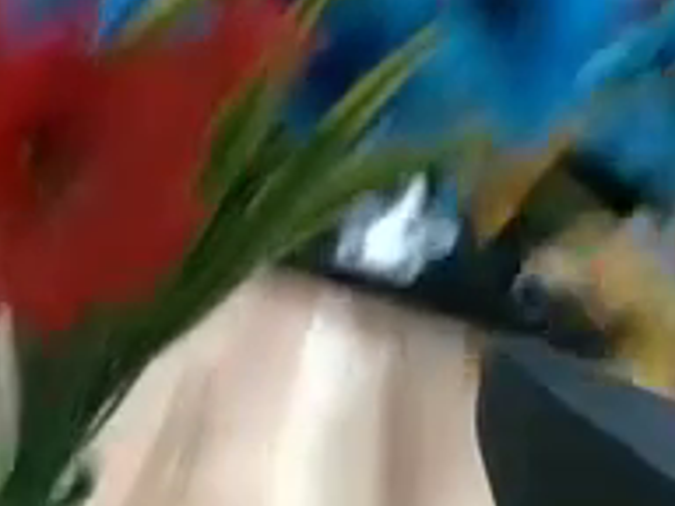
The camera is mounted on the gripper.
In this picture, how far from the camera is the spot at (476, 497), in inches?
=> 21.7 inches
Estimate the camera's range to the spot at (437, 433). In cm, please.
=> 59.4 centimeters
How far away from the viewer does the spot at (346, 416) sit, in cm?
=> 58.0 centimeters
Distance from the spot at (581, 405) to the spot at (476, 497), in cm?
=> 46.9 centimeters
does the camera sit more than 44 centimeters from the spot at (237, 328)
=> Yes
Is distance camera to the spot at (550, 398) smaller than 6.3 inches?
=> Yes
